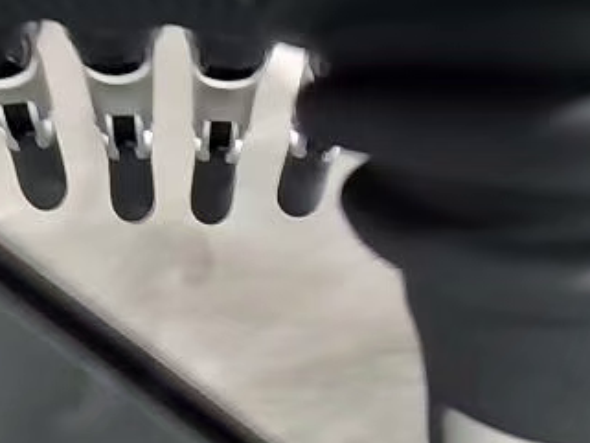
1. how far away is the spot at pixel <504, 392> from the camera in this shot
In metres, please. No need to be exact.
0.10m
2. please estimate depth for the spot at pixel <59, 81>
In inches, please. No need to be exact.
11in
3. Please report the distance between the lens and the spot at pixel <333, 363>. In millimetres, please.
335mm
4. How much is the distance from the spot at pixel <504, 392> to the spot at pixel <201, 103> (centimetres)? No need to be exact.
10cm
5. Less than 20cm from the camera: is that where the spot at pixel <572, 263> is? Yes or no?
yes
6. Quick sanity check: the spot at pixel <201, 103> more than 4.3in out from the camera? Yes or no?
yes
